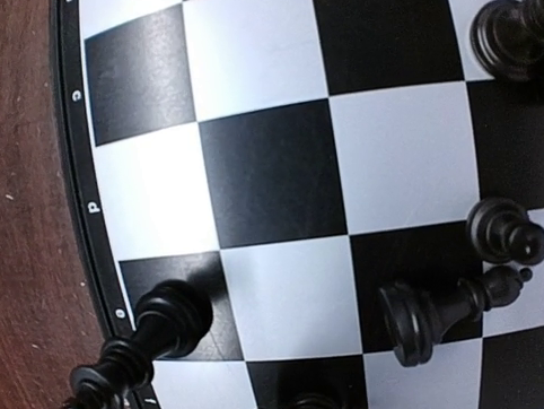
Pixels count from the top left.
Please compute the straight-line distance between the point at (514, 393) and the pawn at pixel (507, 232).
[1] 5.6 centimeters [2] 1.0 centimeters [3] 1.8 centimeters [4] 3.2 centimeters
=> 1
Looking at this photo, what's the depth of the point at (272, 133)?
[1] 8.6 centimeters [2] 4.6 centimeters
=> 1
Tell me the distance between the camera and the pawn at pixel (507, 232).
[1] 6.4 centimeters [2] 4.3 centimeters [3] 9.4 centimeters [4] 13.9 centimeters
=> 1
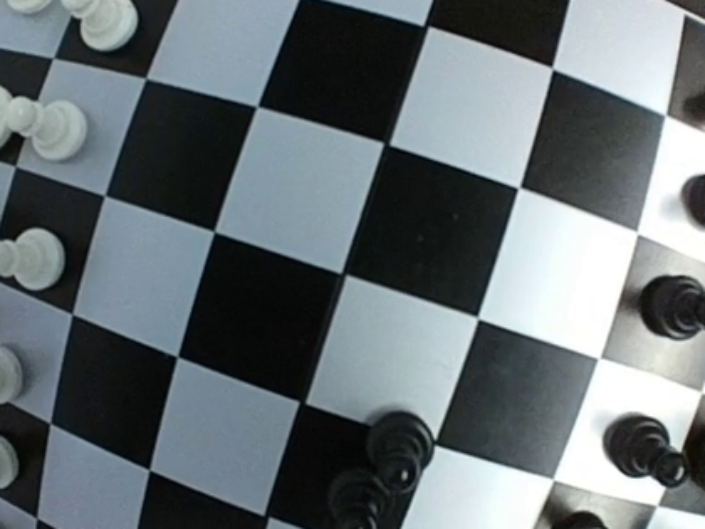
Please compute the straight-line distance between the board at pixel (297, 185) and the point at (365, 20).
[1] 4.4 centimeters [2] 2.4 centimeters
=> 1
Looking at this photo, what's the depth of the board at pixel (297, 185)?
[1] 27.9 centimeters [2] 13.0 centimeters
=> 2
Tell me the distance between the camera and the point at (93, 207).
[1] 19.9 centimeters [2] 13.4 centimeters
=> 2
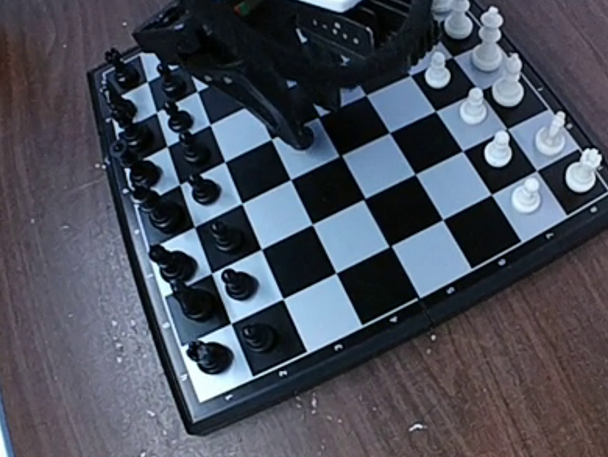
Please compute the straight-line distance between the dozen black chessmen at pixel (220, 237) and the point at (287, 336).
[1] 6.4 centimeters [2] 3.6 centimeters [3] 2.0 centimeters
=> 1
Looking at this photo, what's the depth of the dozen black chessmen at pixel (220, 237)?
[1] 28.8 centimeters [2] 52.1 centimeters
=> 1
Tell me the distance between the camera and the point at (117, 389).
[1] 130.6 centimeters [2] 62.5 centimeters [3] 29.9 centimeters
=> 3
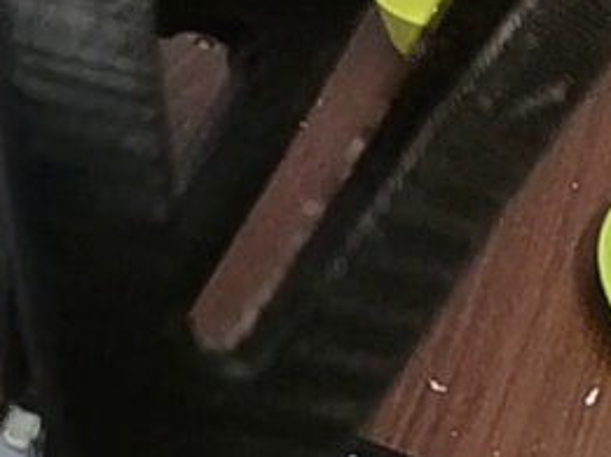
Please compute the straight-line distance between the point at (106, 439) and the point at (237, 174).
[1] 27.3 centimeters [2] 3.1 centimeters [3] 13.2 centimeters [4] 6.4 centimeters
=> 4
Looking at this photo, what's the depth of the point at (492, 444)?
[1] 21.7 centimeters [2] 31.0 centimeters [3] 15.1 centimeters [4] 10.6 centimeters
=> 2
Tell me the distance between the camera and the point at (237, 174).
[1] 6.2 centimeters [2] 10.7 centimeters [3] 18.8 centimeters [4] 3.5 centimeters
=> 2
